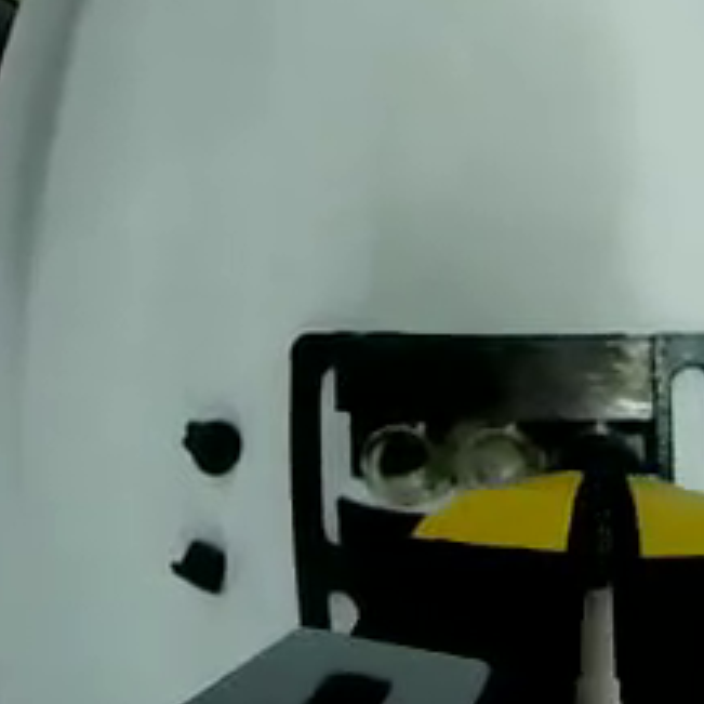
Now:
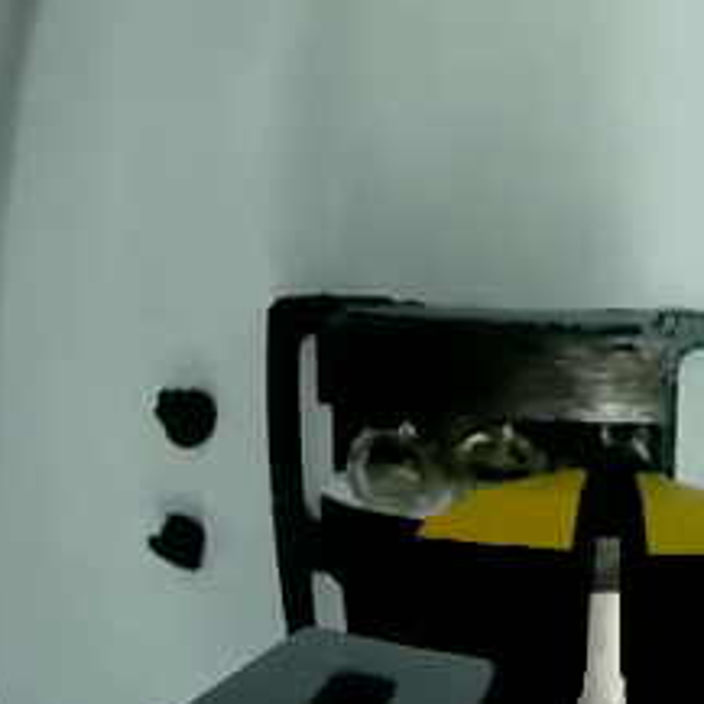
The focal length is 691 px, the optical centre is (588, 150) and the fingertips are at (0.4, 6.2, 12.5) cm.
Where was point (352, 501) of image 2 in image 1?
[365, 499]
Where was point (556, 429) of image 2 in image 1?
[557, 427]
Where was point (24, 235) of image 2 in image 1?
[54, 287]
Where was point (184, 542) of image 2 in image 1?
[205, 567]
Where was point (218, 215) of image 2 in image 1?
[242, 262]
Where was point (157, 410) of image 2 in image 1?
[185, 441]
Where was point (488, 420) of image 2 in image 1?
[493, 421]
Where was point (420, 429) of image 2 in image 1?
[430, 430]
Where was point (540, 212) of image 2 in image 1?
[537, 247]
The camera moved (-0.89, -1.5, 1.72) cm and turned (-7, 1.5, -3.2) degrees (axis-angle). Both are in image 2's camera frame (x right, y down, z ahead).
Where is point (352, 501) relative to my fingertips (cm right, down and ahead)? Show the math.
Same point in image 1: (365, 499)
Lens distortion: noticeable, but triangulation still works here
Corrected for the turn = (365, 499) rotated by (7, -1.5, 3.2) degrees = (341, 389)
Disparity in y = 389 − 501 = -112 px
Pixels from centre = 389 − 150 = 239 px
Depth = (focal length × move down − pixels from centre × move ahead) ÷ disparity = (691 × (-1.5) − 239 × 1.72) ÷ (-112) = (-1036.5 − 411.08) ÷ (-112) = -1447.58 ÷ (-112) = 12.9 cm
Right of the camera ≈ -5.1 cm
Down from the camera ≈ 7.6 cm
Offset = (right, down, depth) − fingertips = (-5.1, 7.6, 12.9) − (0.4, 6.2, 12.5) = (-5.5, 1.4, 0.4) cm
Between the fingers? no
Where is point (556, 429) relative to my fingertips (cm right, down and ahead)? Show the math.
Same point in image 1: (557, 427)
Lens distortion: noticeable, but triangulation still works here
Corrected for the turn = (557, 427) rotated by (7, -1.5, 3.2) degrees = (528, 331)
Disparity in y = 331 − 429 = -98 px
Pixels from centre = 331 − 150 = 181 px
Depth = (focal length × move down − pixels from centre × move ahead) ÷ disparity = (691 × (-1.5) − 181 × 1.72) ÷ (-98) = (-1036.5 − 311.32) ÷ (-98) = -1347.82 ÷ (-98) = 13.8 cm
Right of the camera ≈ -0.7 cm
Down from the camera ≈ 5.9 cm
Offset = (right, down, depth) − fingertips = (-0.7, 5.9, 13.8) − (0.4, 6.2, 12.5) = (-1.1, -0.3, 1.3) cm
Between the fingers? maybe
